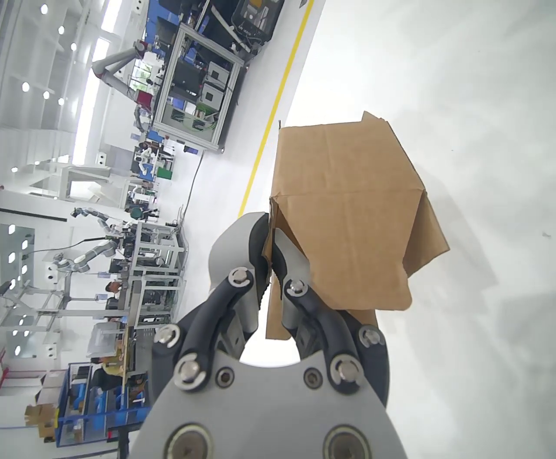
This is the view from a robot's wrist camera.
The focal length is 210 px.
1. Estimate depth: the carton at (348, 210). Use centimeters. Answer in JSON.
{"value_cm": 11.2}
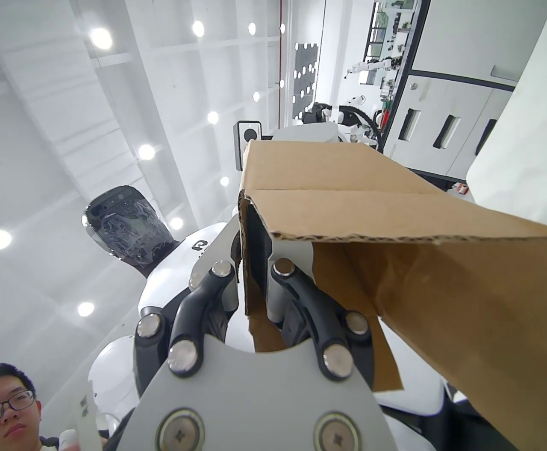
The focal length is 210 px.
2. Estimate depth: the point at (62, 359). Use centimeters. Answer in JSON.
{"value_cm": 310.0}
